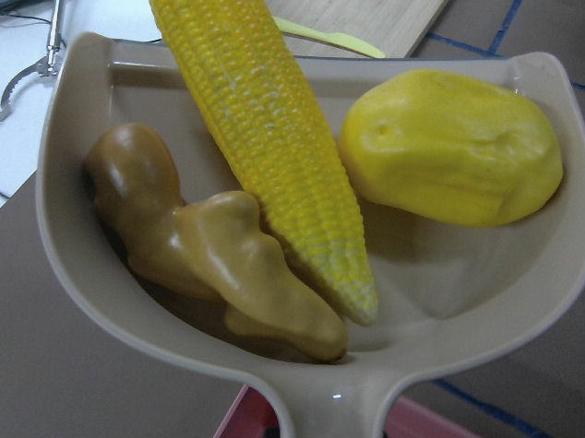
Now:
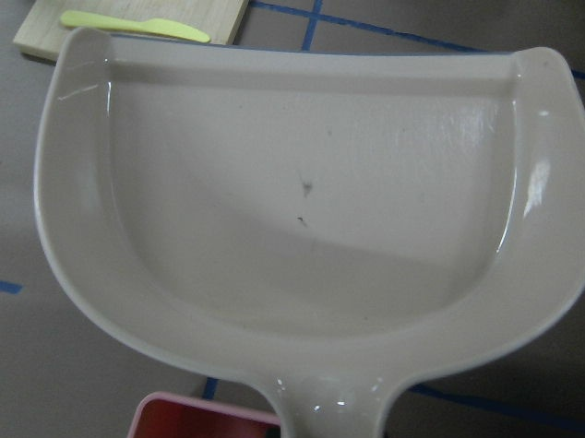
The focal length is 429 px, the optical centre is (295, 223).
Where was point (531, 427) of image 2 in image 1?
out of view
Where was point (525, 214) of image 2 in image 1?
out of view
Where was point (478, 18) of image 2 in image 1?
out of view
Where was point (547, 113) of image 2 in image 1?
out of view
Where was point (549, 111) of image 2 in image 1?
out of view
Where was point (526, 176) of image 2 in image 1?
out of view
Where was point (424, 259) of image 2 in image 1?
out of view
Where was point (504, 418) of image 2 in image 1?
out of view
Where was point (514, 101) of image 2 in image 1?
out of view
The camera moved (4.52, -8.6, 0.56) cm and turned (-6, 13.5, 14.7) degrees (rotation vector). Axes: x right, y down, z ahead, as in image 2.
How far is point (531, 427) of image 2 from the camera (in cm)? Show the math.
In image 1: out of view, so can't triangulate
Depth by eye ≈ 40.3 cm
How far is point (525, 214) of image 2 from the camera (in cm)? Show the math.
In image 1: out of view, so can't triangulate
Depth by eye ≈ 21.3 cm
